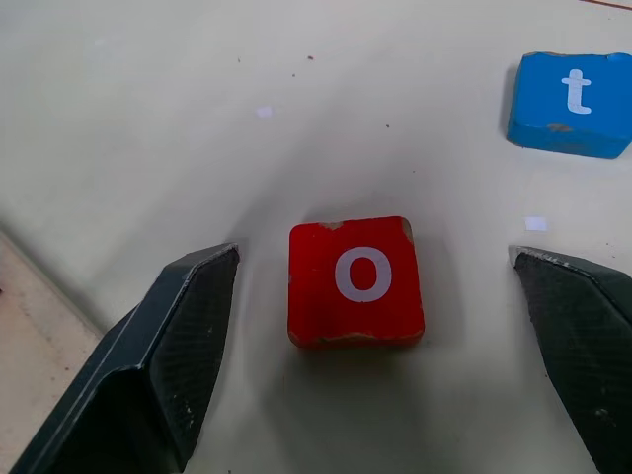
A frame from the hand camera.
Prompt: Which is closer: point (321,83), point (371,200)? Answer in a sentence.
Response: Out of point (321,83) and point (371,200), closest to the camera is point (371,200).

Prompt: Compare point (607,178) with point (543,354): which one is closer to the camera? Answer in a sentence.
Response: In this photo, of point (607,178) and point (543,354), the one closer to the camera is point (543,354).

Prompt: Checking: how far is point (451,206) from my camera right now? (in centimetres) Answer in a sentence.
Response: The estimated depth of point (451,206) from the camera is 10.9 cm.

